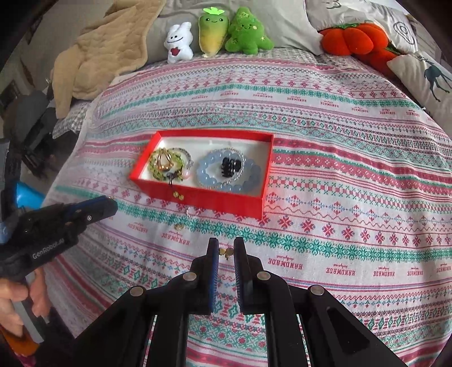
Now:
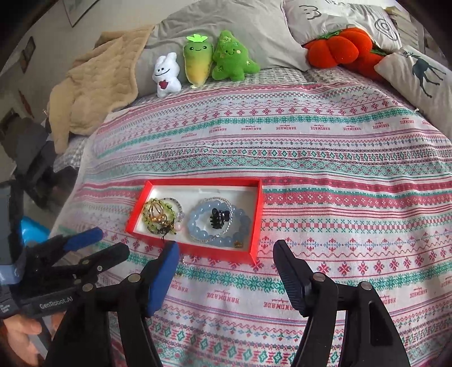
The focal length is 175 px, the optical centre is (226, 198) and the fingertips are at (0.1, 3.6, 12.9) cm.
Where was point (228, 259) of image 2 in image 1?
[235, 211]
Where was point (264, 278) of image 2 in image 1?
[270, 233]
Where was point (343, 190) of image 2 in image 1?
[348, 160]
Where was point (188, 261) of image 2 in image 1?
[192, 212]
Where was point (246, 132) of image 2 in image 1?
[258, 98]
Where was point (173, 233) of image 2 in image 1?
[179, 180]
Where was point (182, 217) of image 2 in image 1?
[191, 165]
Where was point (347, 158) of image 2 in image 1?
[353, 135]
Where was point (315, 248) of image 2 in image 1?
[321, 209]
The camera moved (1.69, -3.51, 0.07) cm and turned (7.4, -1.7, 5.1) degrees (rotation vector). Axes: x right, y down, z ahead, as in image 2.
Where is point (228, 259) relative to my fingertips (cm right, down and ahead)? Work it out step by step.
In image 1: (235, 211)
Lens distortion: too large to triangulate
Estimated depth ≈ 20.7 cm
Right of the camera ≈ 0.3 cm
Down from the camera ≈ 7.5 cm
From the fingertips = (right, down, depth) − fingertips = (0.3, 7.5, 20.7) − (0.1, 3.6, 12.9) = (0.2, 3.9, 7.8) cm
Is that point where the fingertips would close? no
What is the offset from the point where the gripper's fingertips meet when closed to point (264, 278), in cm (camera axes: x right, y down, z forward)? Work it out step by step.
In image 1: (270, 233)
Lens distortion: too large to triangulate
Estimated depth ≈ 19.2 cm
Right of the camera ≈ 4.6 cm
Down from the camera ≈ 9.7 cm
From the fingertips = (right, down, depth) − fingertips = (4.6, 9.7, 19.2) − (0.1, 3.6, 12.9) = (4.5, 6.1, 6.3) cm
Is that point where the fingertips would close? no
